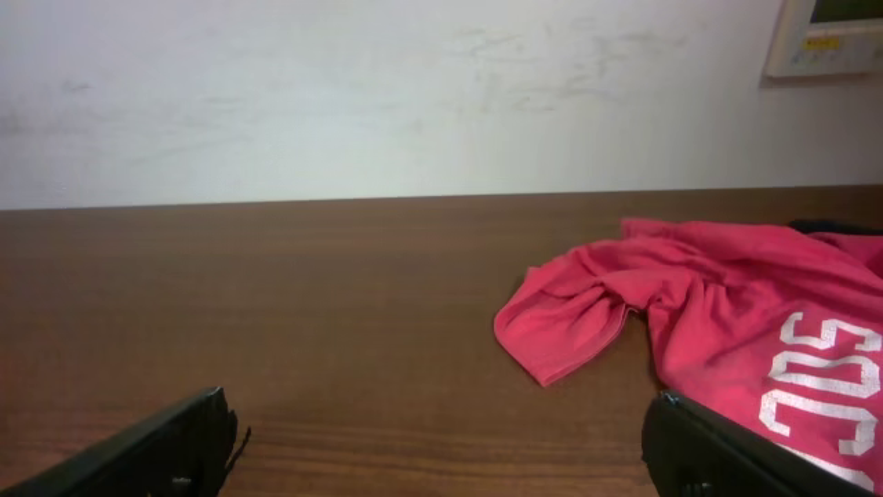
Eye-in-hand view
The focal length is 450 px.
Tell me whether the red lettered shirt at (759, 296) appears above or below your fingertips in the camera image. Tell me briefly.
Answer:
In the camera image, the red lettered shirt at (759, 296) is above the fingertips.
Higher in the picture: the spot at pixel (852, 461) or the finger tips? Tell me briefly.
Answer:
The finger tips are higher in the picture.
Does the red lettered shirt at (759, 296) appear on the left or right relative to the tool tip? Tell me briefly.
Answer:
From what I can see, right.
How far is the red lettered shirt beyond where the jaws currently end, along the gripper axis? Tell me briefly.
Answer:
21.5 centimetres or so.
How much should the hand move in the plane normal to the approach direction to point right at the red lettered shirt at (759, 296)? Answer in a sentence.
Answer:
You'd move 23.7 centimetres right and 9.8 centimetres down.
